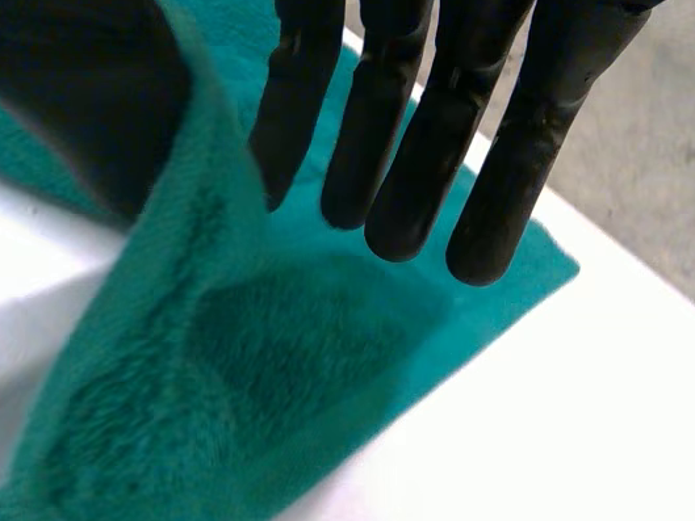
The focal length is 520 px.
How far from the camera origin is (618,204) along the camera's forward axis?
0.557 m

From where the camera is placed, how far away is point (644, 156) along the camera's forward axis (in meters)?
0.535

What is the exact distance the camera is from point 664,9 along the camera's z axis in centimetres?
49.4

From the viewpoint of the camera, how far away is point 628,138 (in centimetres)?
53.6

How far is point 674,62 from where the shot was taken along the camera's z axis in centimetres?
50.2

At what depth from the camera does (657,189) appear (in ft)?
1.766

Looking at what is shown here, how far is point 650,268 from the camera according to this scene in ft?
1.836

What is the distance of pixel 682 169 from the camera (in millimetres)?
525
